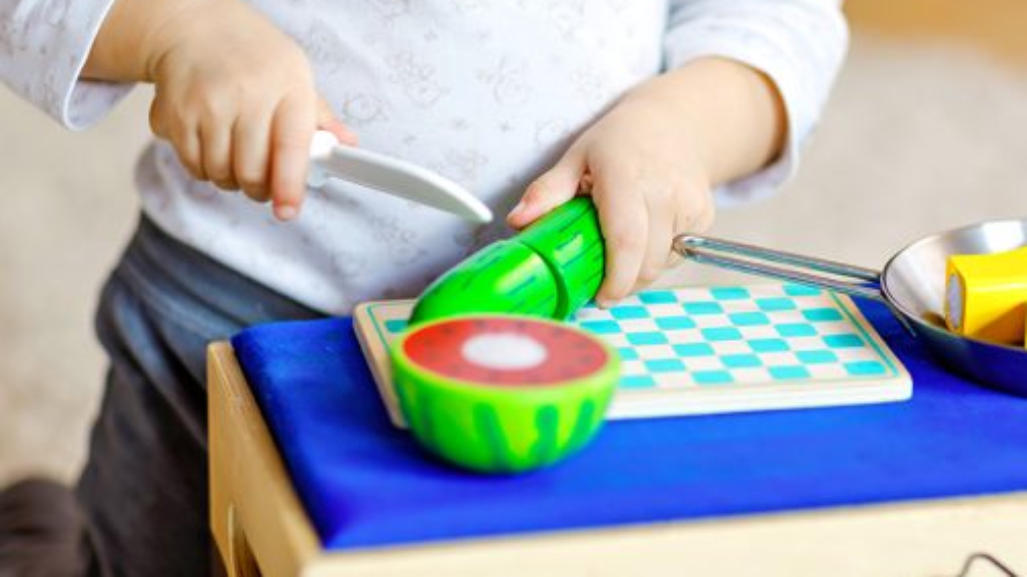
> Camera distance of the green toy vegetable at pixel (526, 272)?
0.910 meters.
> What's the depth of the toy knife at pixel (390, 178) in this frame?
0.893 meters.
> Where along the depth axis is the toy frying pan at pixel (1013, 361), counting from the camera?
0.904 meters.
> Is pixel (349, 406) nearer to the point the photo was taken from than pixel (583, 107)? Return a boolean.
True
> I want to know how far the green toy vegetable at pixel (526, 272) is from the toy knife at pixel (390, 178).
0.054 meters.
> What's the camera's distance to the shirt cuff at pixel (98, 92)?
0.999 meters.
> In this picture, how far from the camera is the yellow toy food at pixel (1007, 286)?
0.928 meters.
